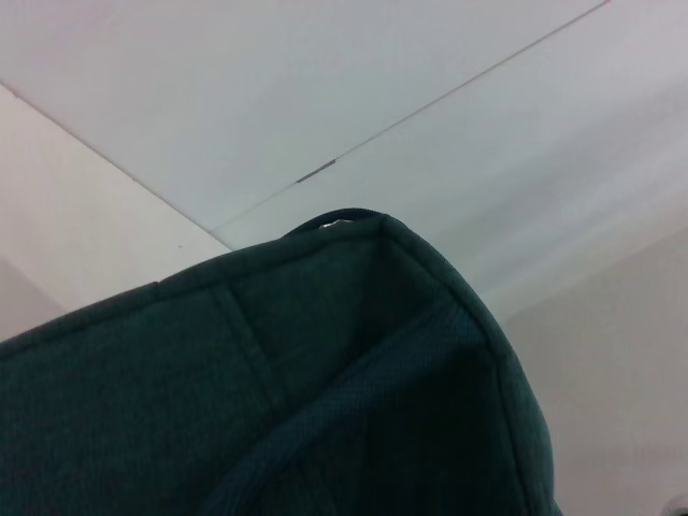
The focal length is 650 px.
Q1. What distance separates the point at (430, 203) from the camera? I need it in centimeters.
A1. 80.0 cm

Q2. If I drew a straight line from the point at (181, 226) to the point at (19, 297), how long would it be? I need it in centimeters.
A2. 27.5 cm

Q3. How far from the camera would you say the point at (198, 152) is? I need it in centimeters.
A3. 53.1 cm

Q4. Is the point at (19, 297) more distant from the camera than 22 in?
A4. Nope

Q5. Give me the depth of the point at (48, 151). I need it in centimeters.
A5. 42.2 cm

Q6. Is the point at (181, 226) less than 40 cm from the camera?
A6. Nope

